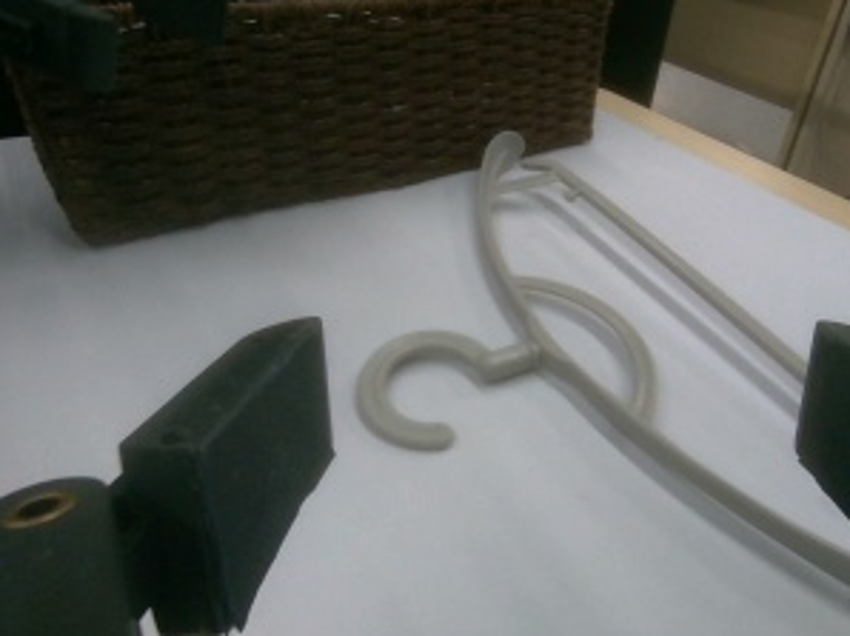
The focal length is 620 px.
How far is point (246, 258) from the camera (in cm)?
35.1
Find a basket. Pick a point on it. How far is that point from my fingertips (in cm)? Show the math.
Where the fingertips would meet: at (558, 344), depth ~ 11.2 cm
Basket: at (357, 89), depth ~ 38.4 cm
Ahead = object depth - fingertip depth = 38.4 - 11.2 = 27.2 cm
Right of the fingertips ~ -10.3 cm
Down from the fingertips ~ -14.2 cm
Distance = sqrt(ahead**2 + right**2 + down**2) = sqrt(27.2**2 + (-10.3)**2 + (-14.2)**2) = 32.4 cm
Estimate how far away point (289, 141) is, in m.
0.38
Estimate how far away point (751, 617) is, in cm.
20.5
